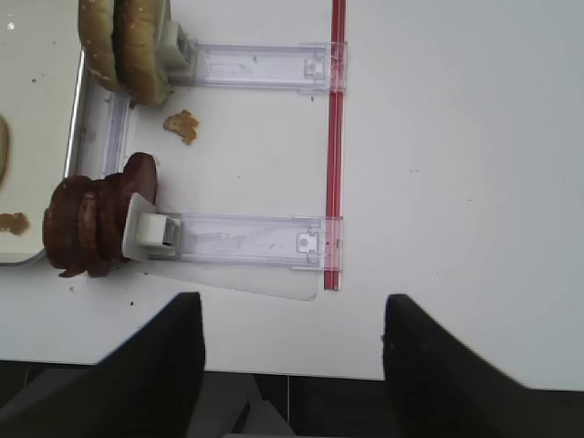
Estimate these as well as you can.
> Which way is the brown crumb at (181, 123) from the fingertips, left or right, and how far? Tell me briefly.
Maybe 8.3 cm left.
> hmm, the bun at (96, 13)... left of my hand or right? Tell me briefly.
The bun at (96, 13)? left.
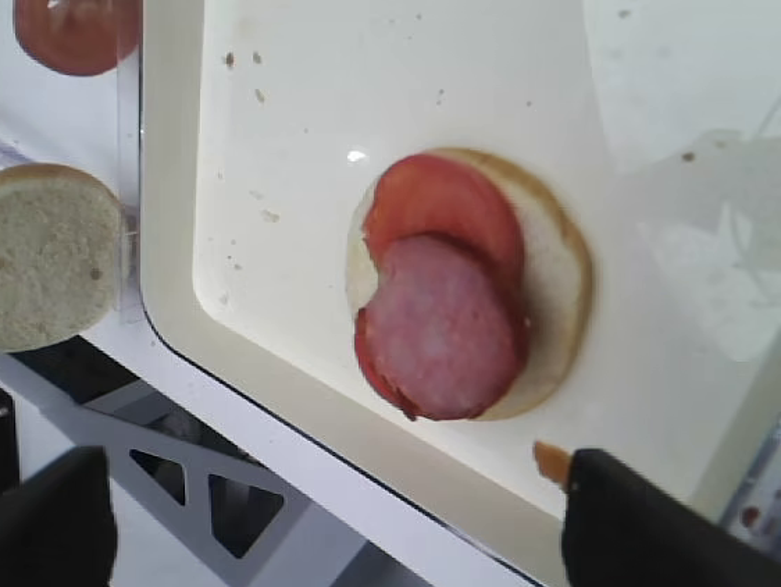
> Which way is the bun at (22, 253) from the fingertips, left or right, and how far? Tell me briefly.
Maybe 14.0 cm left.
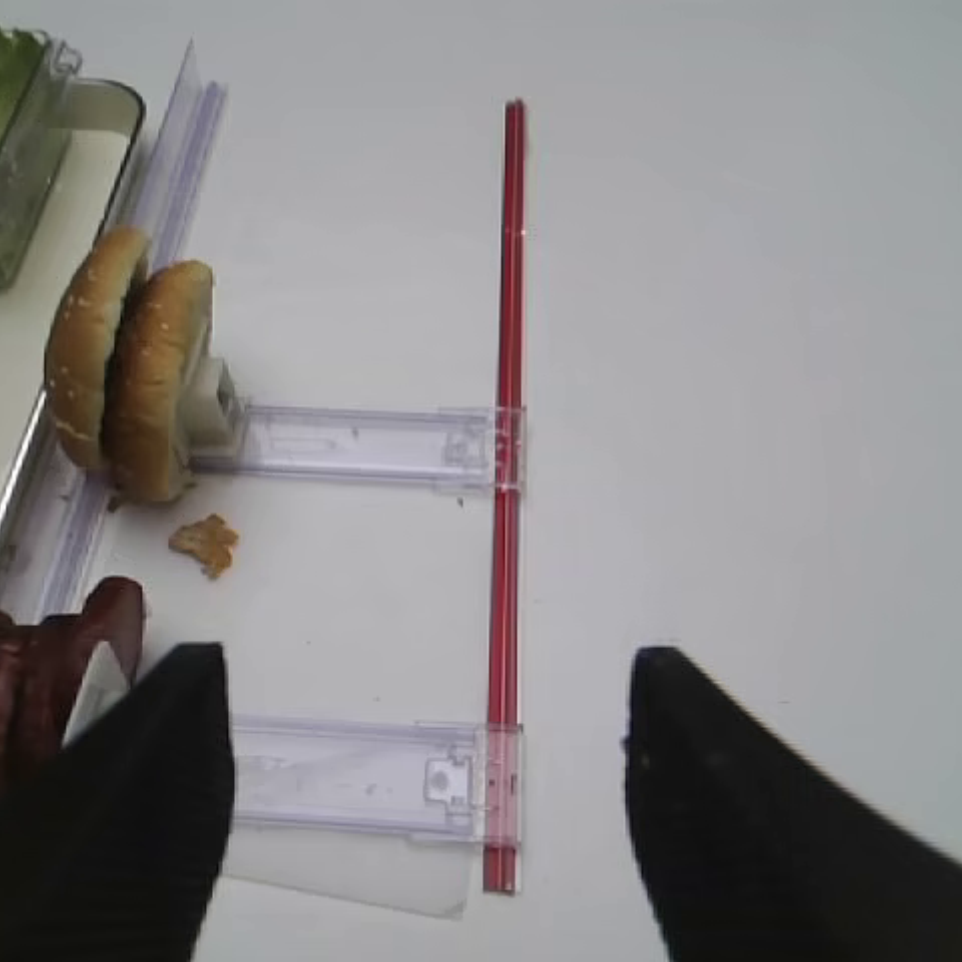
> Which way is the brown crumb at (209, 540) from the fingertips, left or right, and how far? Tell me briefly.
Maybe 8.3 cm left.
